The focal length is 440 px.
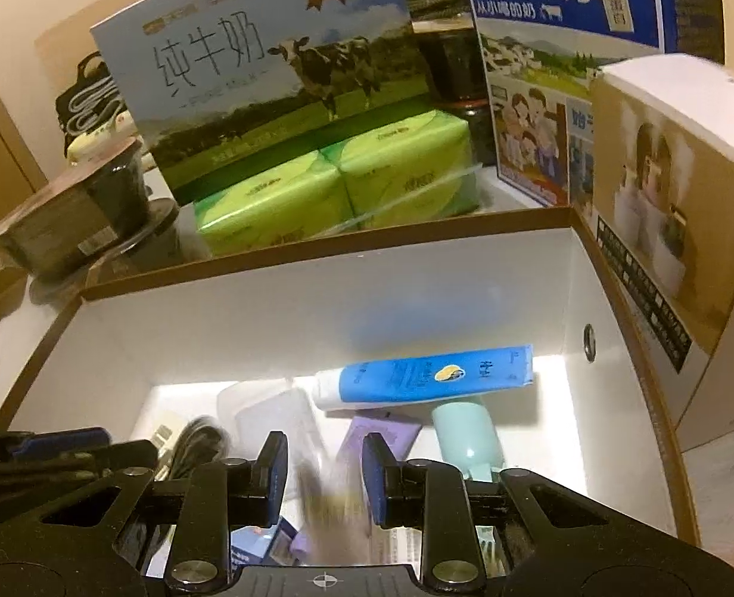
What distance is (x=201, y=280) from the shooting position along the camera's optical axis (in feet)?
0.867

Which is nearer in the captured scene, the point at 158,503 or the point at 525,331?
the point at 158,503

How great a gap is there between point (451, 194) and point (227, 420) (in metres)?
0.284

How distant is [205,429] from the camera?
0.908ft

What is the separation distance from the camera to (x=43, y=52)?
39.48 inches

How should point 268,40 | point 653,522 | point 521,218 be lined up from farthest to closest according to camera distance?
point 268,40, point 521,218, point 653,522

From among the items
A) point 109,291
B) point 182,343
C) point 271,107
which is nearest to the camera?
point 109,291

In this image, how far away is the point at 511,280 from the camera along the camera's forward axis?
243 millimetres

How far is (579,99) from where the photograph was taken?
29.9cm

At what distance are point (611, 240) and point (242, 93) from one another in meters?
0.314

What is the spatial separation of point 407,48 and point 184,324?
0.318m

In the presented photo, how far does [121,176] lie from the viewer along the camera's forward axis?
387 mm

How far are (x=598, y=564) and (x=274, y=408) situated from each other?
276mm

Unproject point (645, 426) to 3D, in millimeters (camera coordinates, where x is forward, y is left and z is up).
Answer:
(136, -104, -44)

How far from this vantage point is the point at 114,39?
28.4 centimetres

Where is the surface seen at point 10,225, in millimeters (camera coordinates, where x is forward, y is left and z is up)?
(343, 358, 84)

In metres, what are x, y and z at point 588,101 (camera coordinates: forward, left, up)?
(0.291, -0.173, 0.154)

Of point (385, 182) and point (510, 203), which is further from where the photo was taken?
point (510, 203)

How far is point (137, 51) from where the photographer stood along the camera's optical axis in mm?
298

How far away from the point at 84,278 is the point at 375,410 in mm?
334

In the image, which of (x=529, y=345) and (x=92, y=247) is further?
(x=92, y=247)

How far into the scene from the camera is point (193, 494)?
0.075m

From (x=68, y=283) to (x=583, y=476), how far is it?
48.6 cm
